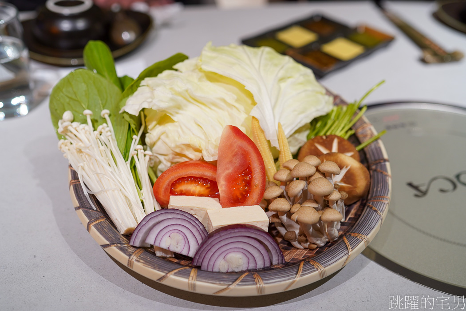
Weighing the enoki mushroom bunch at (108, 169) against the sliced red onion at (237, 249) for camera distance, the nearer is the sliced red onion.
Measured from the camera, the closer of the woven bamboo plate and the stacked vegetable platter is the woven bamboo plate.
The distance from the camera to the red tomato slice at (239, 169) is 388 mm.
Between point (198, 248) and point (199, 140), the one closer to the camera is point (198, 248).
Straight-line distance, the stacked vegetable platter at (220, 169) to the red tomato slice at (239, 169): 14 mm.
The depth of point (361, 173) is 392 mm.
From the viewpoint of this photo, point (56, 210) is 426 mm away.
